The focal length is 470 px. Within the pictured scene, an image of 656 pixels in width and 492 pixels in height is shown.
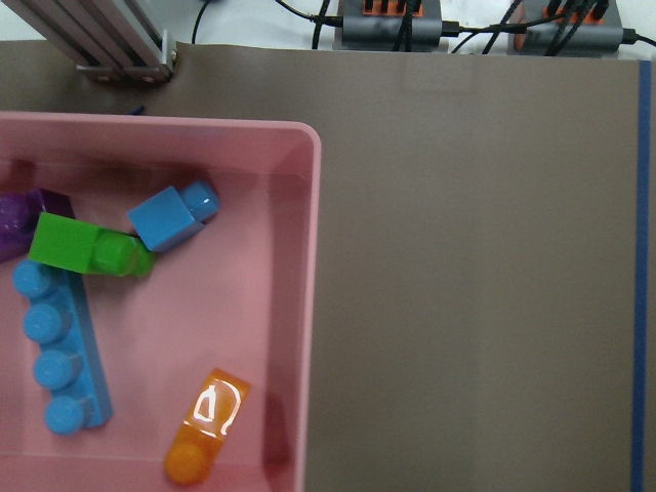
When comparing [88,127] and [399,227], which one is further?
[399,227]

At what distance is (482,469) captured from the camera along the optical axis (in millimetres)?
358

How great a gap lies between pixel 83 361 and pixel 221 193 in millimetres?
157

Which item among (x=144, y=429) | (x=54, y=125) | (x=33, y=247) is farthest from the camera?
(x=144, y=429)

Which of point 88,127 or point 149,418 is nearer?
point 88,127

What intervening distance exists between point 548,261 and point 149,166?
0.316 metres

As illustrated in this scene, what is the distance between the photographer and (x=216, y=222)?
14.31 inches

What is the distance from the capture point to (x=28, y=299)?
0.362 m

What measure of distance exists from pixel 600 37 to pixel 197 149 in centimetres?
39.7

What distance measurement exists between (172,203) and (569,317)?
0.309 m

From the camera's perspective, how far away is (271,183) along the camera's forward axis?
0.366 metres

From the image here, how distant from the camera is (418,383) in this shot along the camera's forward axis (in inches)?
14.20

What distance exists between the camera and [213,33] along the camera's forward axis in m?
0.474

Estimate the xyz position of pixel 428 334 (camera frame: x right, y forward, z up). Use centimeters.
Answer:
(7.6, 36.3, -6.9)

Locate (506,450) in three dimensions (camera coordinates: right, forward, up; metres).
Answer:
(0.135, 0.359, -0.156)

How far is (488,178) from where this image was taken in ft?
1.216

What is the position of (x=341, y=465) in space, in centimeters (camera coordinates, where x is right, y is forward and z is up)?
(0.9, 35.6, -16.6)

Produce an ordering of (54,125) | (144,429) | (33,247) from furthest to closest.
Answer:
(144,429) > (33,247) > (54,125)

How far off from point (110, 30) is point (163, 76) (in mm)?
63

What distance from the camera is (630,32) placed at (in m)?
0.460

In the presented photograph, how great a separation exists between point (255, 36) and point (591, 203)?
13.66 inches

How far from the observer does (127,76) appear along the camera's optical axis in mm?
358

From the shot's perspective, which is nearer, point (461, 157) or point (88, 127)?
point (88, 127)
